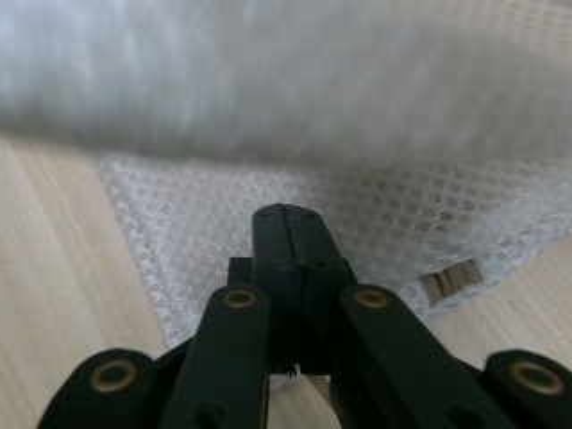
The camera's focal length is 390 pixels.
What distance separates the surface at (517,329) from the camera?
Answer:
113 millimeters
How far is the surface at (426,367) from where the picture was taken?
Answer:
52 millimeters
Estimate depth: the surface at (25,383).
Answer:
106 millimeters
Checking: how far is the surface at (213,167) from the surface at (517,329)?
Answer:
95 millimeters
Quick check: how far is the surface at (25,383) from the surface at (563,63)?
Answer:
175 millimeters
